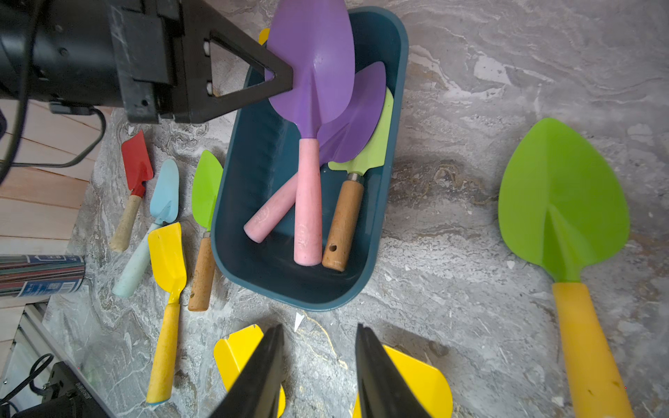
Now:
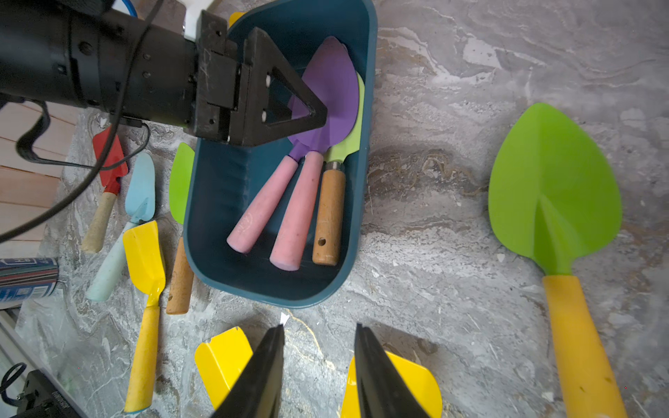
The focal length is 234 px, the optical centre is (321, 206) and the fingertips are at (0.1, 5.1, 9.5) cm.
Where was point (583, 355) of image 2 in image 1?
[591, 360]
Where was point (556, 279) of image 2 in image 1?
[565, 286]
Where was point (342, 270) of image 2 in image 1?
[361, 278]
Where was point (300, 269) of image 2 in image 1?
[316, 270]
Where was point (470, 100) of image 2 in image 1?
[481, 114]
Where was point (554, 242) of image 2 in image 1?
[563, 250]
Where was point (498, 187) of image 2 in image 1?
[507, 197]
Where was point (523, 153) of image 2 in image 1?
[532, 165]
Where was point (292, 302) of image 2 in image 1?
[309, 304]
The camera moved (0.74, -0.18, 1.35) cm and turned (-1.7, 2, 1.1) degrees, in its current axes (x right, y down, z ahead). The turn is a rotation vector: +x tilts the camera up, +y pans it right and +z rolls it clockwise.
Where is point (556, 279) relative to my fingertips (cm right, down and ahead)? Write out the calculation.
In image 1: (565, 286)
Lens distortion: small
Without the rotation = (565, 286) rotated by (1.7, -2, -1.1) degrees = (548, 271)
Disparity in x = 548 - 556 = -8 px, too small to triangulate
Depth ~ 15.6 cm
Right of the camera ~ 15.8 cm
Down from the camera ~ 4.6 cm
Offset = (right, down, depth) - fingertips = (15.8, 4.6, 15.6) - (0.1, 5.1, 9.5) = (15.7, -0.5, 6.1) cm
Would the fingertips close on that exact spot? no
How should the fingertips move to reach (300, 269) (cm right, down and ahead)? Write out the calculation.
In image 1: (316, 270)
Lens distortion: small
Without the rotation = (316, 270) rotated by (1.7, -2, -1.1) degrees = (309, 263)
Disparity in x = 309 - 300 = 9 px, too small to triangulate
Depth ~ 22.8 cm
Right of the camera ~ -2.0 cm
Down from the camera ~ 5.7 cm
Offset = (right, down, depth) - fingertips = (-2.0, 5.7, 22.8) - (0.1, 5.1, 9.5) = (-2.1, 0.6, 13.3) cm
Would the fingertips close on that exact spot? no
